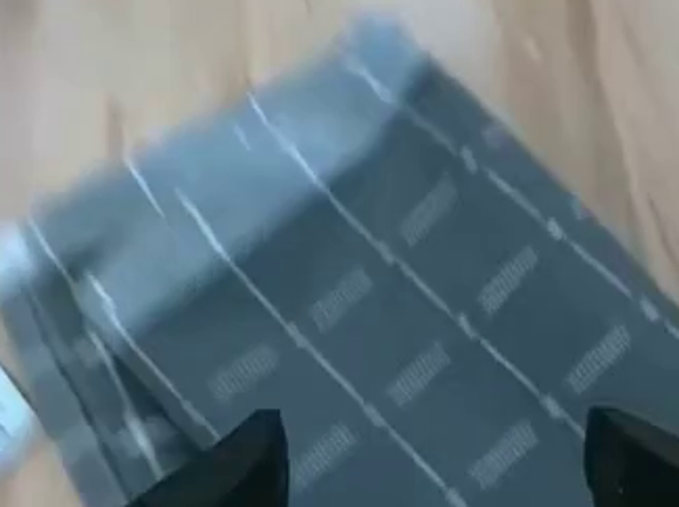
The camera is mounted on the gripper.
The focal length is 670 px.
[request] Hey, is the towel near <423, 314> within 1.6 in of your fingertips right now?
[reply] No
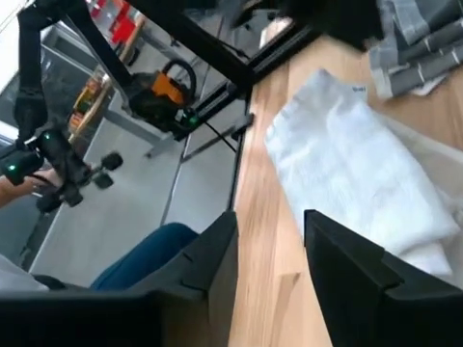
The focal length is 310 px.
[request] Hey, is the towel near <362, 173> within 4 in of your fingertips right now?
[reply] No
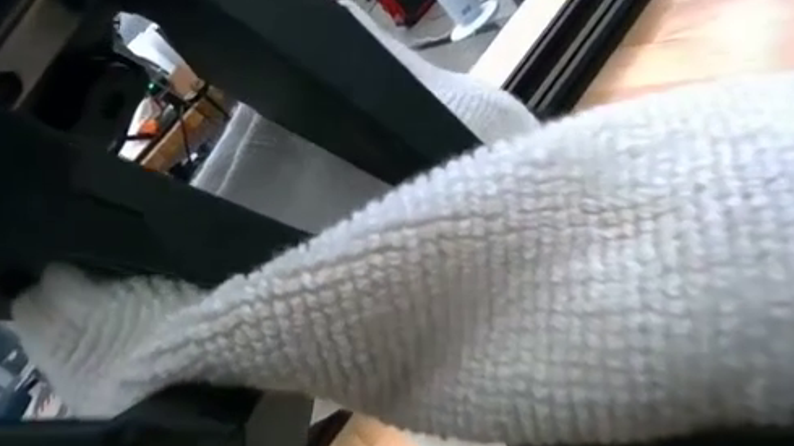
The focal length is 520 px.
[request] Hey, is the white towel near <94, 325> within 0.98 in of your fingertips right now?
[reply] No
